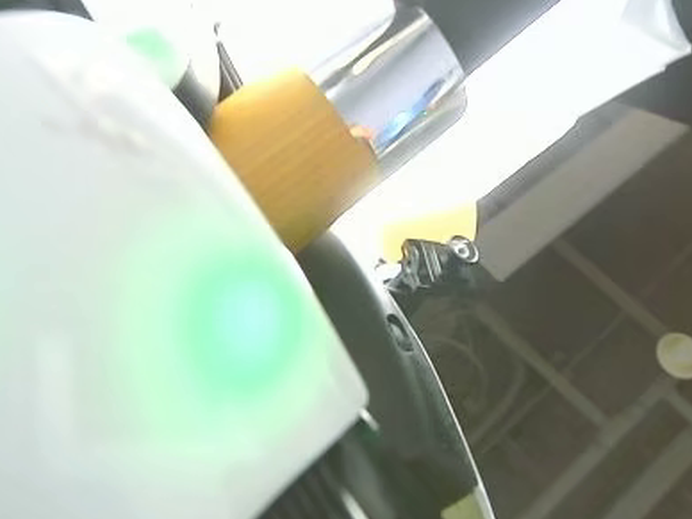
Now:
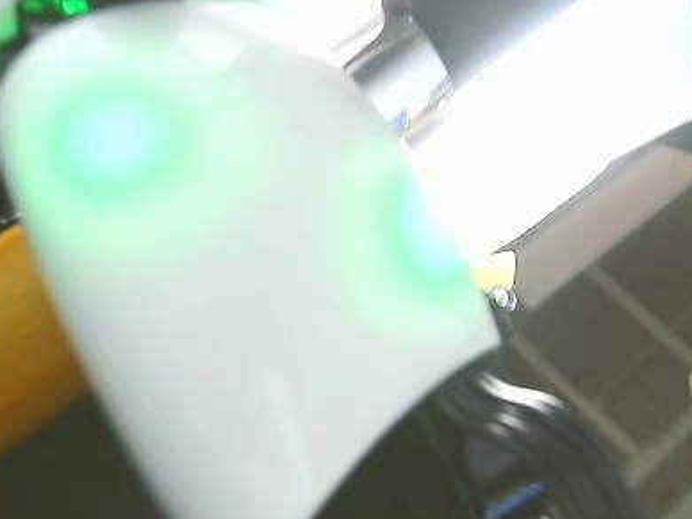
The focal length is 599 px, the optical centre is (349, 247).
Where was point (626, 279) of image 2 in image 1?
[593, 251]
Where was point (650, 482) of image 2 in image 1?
[618, 450]
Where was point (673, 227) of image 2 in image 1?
[639, 198]
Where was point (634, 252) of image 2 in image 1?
[600, 224]
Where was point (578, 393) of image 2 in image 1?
[547, 365]
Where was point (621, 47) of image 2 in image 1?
out of view
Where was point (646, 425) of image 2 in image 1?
[614, 396]
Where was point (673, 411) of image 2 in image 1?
[640, 381]
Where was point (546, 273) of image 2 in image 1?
[512, 248]
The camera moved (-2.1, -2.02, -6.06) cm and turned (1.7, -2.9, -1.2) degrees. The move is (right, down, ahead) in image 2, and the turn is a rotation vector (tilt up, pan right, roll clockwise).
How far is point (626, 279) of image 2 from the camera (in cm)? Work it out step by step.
Match in image 1: (593, 251)
Lens distortion: small
With the camera's turn undone = (593, 251) rotated by (-1.7, 2.9, 1.2) degrees = (629, 275)
Parallax in y = 275 - 279 = -4 px, too small to triangulate
Depth by eye: about 252.0 cm
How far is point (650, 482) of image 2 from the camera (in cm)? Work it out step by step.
Match in image 1: (618, 450)
Lens distortion: too large to triangulate
Depth by eye: about 218.2 cm
